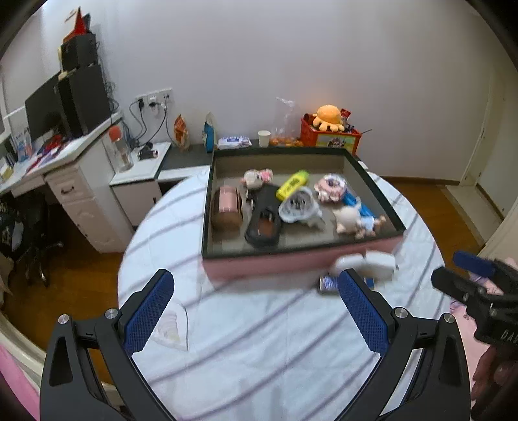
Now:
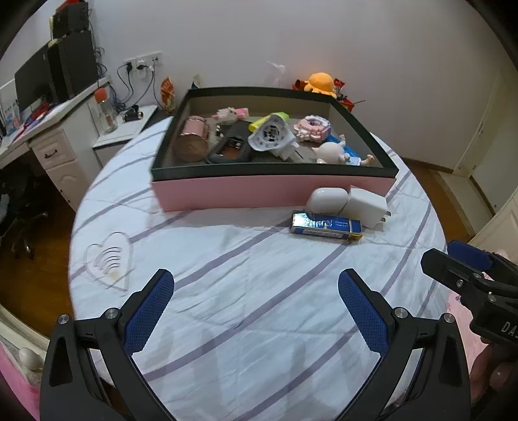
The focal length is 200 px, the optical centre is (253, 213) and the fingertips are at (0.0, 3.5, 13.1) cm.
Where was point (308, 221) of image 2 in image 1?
[332, 283]
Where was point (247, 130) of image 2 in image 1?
[275, 198]
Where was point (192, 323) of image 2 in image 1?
[246, 369]
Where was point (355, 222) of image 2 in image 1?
[369, 280]
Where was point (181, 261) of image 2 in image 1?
[232, 324]
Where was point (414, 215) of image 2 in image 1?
[420, 260]
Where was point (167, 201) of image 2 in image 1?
[214, 274]
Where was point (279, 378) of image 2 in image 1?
[312, 402]
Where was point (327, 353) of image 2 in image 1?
[346, 382]
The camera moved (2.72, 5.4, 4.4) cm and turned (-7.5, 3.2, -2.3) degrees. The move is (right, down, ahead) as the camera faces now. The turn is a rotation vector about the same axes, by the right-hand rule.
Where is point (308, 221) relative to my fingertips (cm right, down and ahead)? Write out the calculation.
Same point in image 1: (332, 283)
Lens distortion: too large to triangulate
Depth ≈ 19.8 cm
Right of the camera ≈ 5.6 cm
Down from the camera ≈ 0.8 cm
From the fingertips = (right, down, depth) − fingertips = (5.6, 0.8, 19.8) − (0.0, 3.5, 13.1) = (5.6, -2.7, 6.7) cm
Is that point where the fingertips would close? no
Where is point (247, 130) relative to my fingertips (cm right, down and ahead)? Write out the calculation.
Same point in image 1: (275, 198)
Lens distortion: too large to triangulate
Depth ≈ 26.9 cm
Right of the camera ≈ -1.0 cm
Down from the camera ≈ -11.9 cm
From the fingertips = (right, down, depth) − fingertips = (-1.0, -11.9, 26.9) − (0.0, 3.5, 13.1) = (-1.0, -15.4, 13.8) cm
Is that point where the fingertips would close? no
